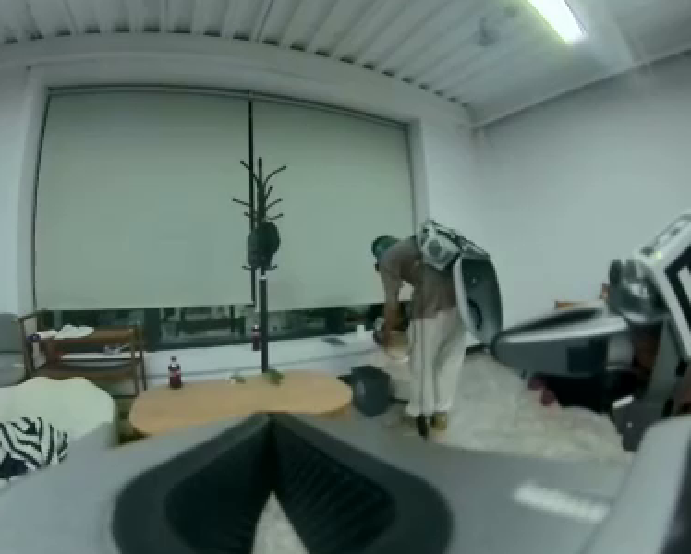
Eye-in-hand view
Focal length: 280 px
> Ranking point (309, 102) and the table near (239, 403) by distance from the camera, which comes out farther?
point (309, 102)
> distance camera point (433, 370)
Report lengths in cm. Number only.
166.4
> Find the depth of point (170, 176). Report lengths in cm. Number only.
166.4
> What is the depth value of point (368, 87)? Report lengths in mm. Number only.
2276
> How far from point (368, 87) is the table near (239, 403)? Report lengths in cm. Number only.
262.1
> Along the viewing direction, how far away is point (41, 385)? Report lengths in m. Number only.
0.800
